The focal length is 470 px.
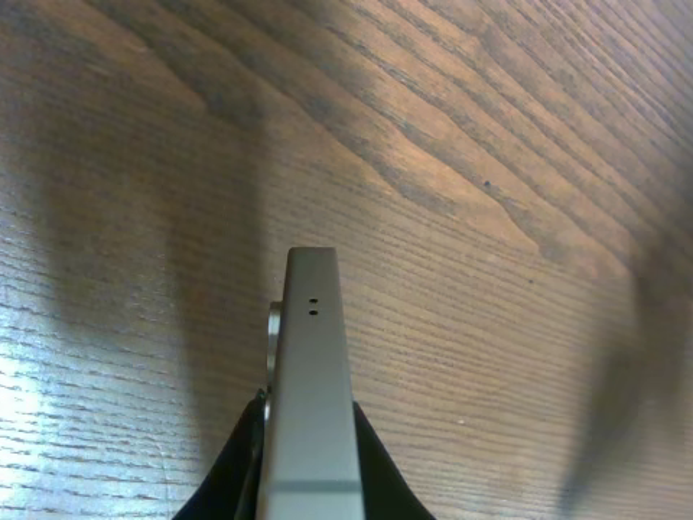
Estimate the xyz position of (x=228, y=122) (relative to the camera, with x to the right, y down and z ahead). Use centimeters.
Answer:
(-3.8, -4.4, 14.8)

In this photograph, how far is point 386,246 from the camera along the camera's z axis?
18.3cm

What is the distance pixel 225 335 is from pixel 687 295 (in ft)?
0.907

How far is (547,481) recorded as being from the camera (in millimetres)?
252

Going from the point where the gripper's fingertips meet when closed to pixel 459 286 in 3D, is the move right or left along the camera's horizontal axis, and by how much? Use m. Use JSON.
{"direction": "right", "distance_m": 0.055}

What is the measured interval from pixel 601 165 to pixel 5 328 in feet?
0.836

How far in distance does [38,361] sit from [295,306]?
3.44 inches

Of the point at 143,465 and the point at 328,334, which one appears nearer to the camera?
the point at 328,334

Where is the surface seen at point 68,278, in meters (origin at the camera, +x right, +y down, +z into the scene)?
(-0.081, 0.005, 0.132)

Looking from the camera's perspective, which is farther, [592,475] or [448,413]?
[592,475]

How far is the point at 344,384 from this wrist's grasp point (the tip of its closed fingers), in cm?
2.1

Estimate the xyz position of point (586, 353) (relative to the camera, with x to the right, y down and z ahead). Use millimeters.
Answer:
(125, 49, 252)

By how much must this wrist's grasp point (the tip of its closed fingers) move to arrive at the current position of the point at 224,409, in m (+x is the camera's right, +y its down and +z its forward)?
(-0.036, 0.018, 0.066)

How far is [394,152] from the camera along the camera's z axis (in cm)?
17.9

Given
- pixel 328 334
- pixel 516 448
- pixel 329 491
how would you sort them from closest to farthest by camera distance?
pixel 329 491
pixel 328 334
pixel 516 448

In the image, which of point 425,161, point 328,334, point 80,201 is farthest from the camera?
point 425,161

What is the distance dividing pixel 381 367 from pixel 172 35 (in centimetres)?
13.9

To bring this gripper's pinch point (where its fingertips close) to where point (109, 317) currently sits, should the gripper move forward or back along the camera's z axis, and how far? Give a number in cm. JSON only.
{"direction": "forward", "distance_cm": 4.4}

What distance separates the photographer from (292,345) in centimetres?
8.8

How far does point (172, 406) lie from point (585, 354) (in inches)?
8.17

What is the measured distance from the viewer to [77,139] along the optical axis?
12.8 cm

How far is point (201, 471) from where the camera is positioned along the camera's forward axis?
16.0cm

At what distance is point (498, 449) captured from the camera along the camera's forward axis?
0.230 meters

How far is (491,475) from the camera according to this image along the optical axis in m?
0.230

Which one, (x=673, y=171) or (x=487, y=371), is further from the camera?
(x=673, y=171)

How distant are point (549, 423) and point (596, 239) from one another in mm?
97

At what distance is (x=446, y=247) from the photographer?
0.647ft
